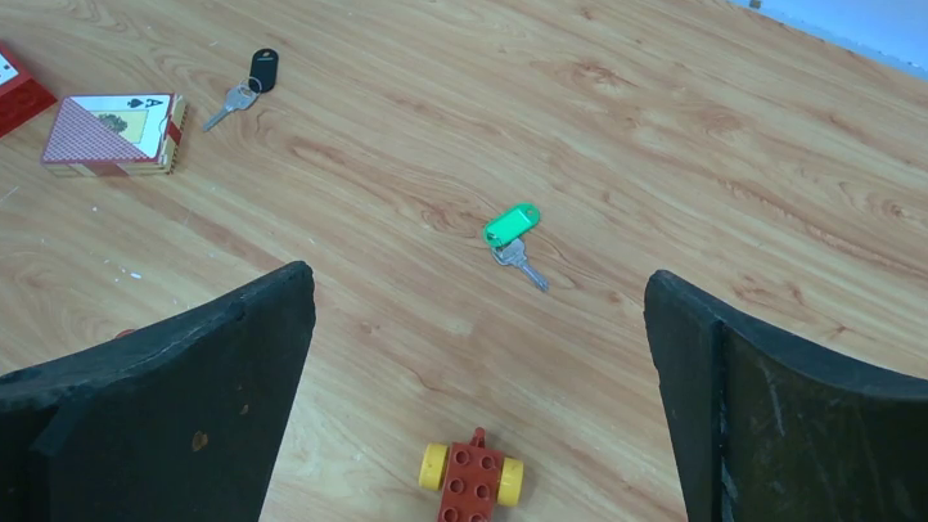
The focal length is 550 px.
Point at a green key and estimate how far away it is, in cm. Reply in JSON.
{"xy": [516, 223], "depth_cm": 43.0}
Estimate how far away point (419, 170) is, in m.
0.451
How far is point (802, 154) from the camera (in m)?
0.473
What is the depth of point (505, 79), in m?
0.494
